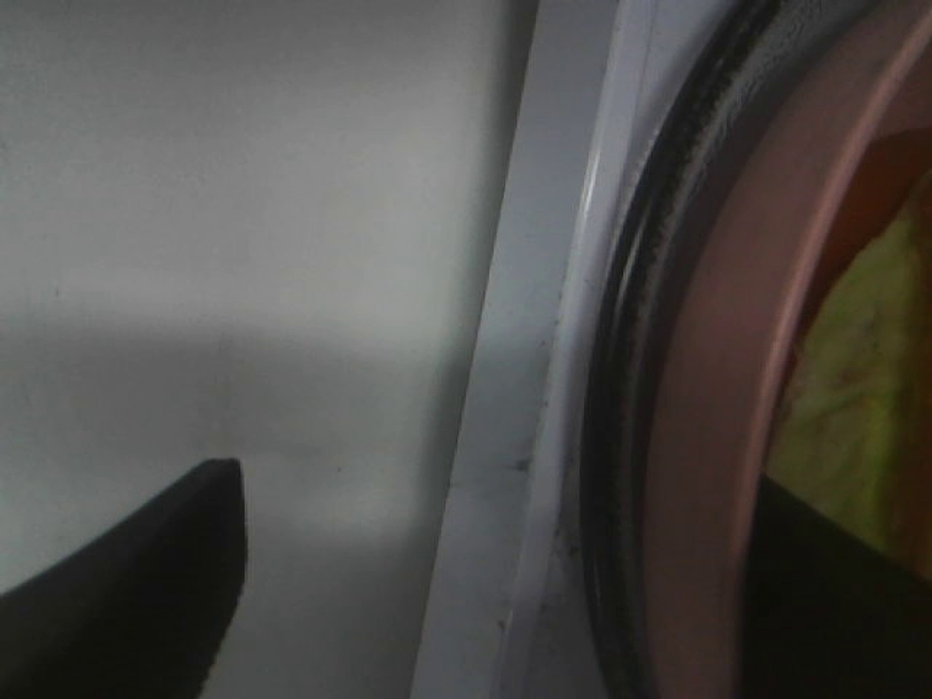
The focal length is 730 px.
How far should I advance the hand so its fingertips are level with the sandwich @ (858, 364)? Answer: 0.7 inches
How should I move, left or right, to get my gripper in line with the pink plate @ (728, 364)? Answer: right
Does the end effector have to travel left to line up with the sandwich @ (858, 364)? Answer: no
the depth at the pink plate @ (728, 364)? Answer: 4.4 inches
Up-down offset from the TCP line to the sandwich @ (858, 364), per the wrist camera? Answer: 0.7 inches up
